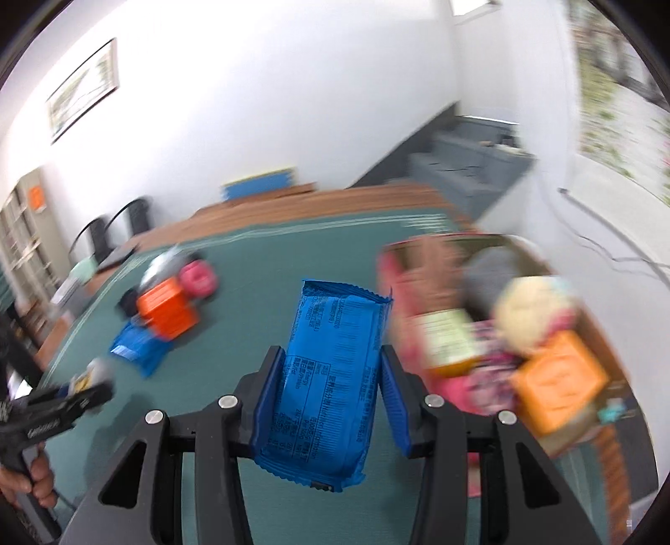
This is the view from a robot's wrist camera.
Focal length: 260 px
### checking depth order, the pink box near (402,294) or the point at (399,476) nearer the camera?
The point at (399,476)

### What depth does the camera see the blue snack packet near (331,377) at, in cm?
Around 10.4 centimeters

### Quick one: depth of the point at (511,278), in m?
Around 0.207 meters

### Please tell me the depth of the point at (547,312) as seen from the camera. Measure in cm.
Around 13.8 centimeters

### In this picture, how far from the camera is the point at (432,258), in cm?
Around 20.3 centimeters

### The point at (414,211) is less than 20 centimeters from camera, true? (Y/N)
N

